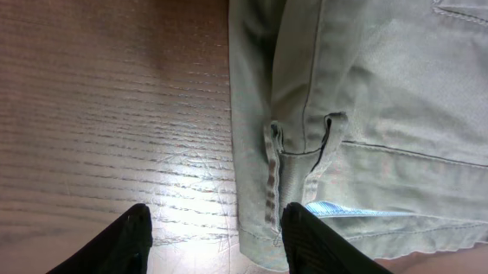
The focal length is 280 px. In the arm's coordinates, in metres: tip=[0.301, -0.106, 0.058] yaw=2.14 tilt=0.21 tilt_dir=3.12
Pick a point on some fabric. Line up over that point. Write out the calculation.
Fabric: at (360, 37)
Spot straight below the gripper: (201, 144)
Error right in the image ≈ 0.074 m
Error up in the image ≈ 0.060 m
Image right, in the arm's axes = (cos(yaw), sin(yaw)) = (cos(2.14), sin(2.14)) = (-0.539, 0.842)
Image up, in the arm's axes = (-sin(yaw), cos(yaw)) = (-0.842, -0.539)
Move = error right * image right + error up * image up = 0.074 * (-0.539, 0.842) + 0.060 * (-0.842, -0.539) = (-0.090, 0.030) m
Target = tip + move = (0.301, -0.106) + (-0.090, 0.030) = (0.211, -0.076) m
Length of the move = sqrt((-0.090)^2 + 0.030^2) = 0.095 m
Lined up before moving (within 0.02 m)? 0.095 >= 0.02, so no
